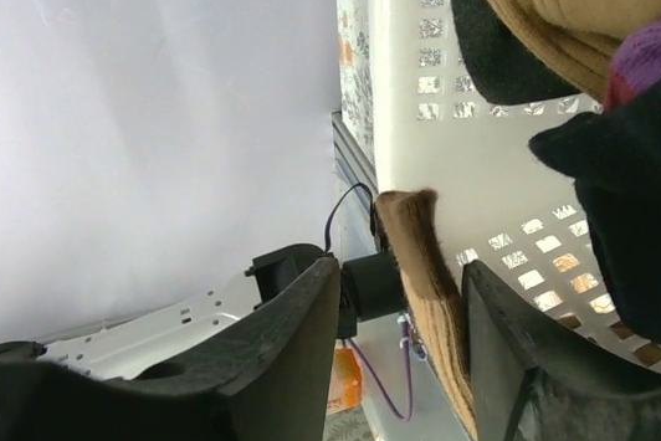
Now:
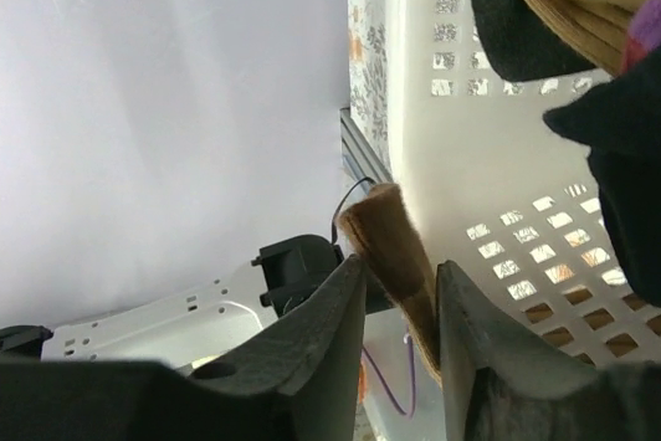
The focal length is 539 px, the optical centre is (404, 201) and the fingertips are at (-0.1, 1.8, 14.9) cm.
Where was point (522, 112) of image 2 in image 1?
[509, 133]
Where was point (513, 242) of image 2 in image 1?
[501, 268]
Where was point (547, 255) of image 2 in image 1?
[535, 281]
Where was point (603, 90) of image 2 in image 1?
[588, 123]
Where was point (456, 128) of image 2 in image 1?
[444, 150]
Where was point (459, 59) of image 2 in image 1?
[445, 79]
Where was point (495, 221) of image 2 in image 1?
[483, 246]
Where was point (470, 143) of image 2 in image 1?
[458, 164]
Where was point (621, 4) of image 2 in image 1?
[605, 32]
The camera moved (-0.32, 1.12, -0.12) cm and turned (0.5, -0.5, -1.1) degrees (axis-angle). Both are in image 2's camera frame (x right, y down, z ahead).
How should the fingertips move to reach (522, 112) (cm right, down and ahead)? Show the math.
In image 1: (509, 133)
Lens distortion: small
Without the rotation = (509, 133) rotated by (-0.5, 0.5, 1.1) degrees = (515, 140)
Parallax in y = 140 - 112 = 28 px
Pixels from centre = 140 - 201 = -61 px
Depth = (focal length · move down - pixels from centre · move ahead) / parallax = (539 · 1.12 - (-61) · (-0.12)) / 28 = (603.68 - 7.32) / 28 = 596.36 / 28 = 21.3 cm
Right of the camera = (x - centre x) · depth / focal length = (522 - 404) · 21.3 / 539 = 4.7 cm
Down from the camera = (y - centre y) · depth / focal length = (112 - 201) · 21.3 / 539 = -3.5 cm
From the fingertips = (right, down, depth) - fingertips = (4.7, -3.5, 21.3) - (-0.1, 1.8, 14.9) = (4.8, -5.3, 6.4) cm
Would closing now pinch that exact spot? no
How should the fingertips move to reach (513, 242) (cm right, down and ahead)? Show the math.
In image 1: (501, 268)
Lens distortion: small
Without the rotation = (501, 268) rotated by (-0.5, 0.5, 1.1) degrees = (505, 275)
Parallax in y = 275 - 242 = 33 px
Pixels from centre = 275 - 201 = 74 px
Depth = (focal length · move down - pixels from centre · move ahead) / parallax = (539 · 1.12 - 74 · (-0.12)) / 33 = (603.68 - (-8.88)) / 33 = 612.56 / 33 = 18.6 cm
Right of the camera = (x - centre x) · depth / focal length = (513 - 404) · 18.6 / 539 = 3.8 cm
Down from the camera = (y - centre y) · depth / focal length = (242 - 201) · 18.6 / 539 = 1.4 cm
From the fingertips = (right, down, depth) - fingertips = (3.8, 1.4, 18.6) - (-0.1, 1.8, 14.9) = (3.9, -0.4, 3.7) cm
Would closing now pinch that exact spot? no
